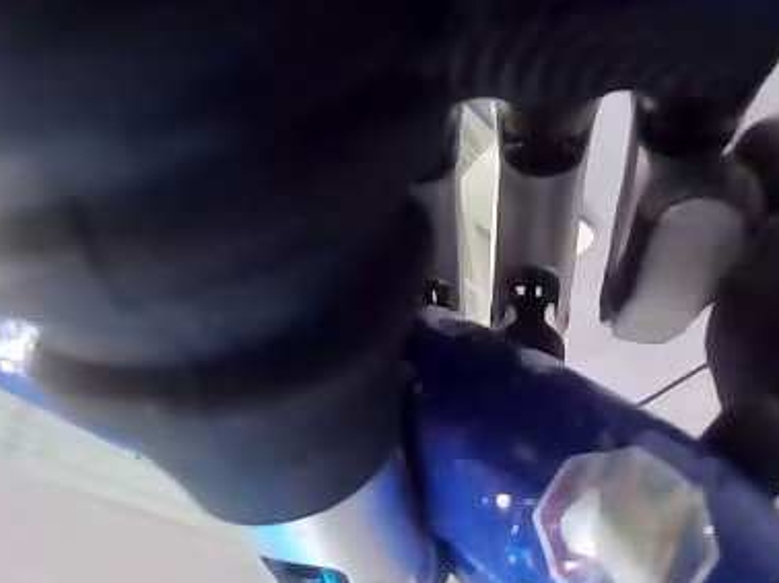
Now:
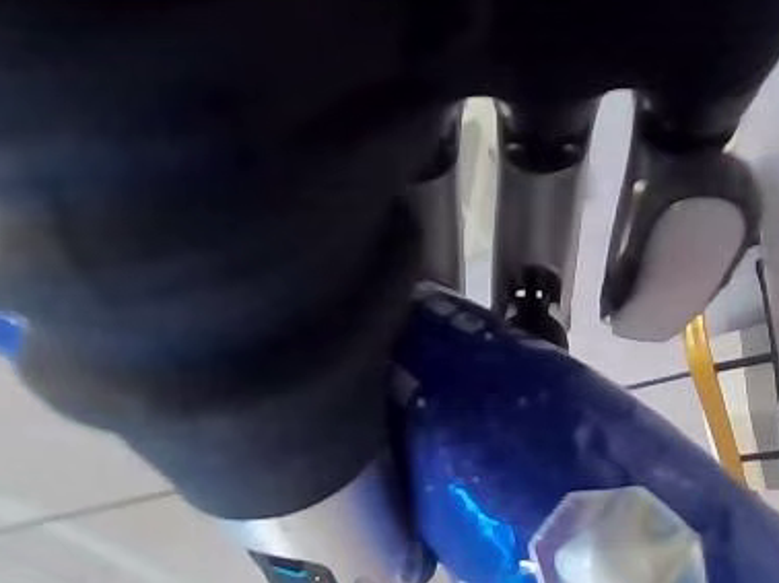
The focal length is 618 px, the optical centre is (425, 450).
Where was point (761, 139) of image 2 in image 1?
hidden
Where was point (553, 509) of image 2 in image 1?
moved
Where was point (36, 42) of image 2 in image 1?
on the gripper
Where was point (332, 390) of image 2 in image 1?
on the gripper
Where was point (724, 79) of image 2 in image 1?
on the gripper
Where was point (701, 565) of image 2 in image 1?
moved
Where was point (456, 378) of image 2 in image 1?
on the gripper
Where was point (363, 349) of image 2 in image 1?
on the gripper
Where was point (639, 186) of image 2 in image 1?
on the gripper
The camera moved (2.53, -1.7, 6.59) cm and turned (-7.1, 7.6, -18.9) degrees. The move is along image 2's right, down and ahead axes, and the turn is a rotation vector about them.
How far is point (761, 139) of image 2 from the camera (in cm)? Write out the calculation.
Same point in image 1: hidden, so can't triangulate
Depth by eye: about 34.5 cm
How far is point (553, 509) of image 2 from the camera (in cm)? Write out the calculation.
Same point in image 1: it moved, so can't triangulate
Depth by eye: about 8.4 cm
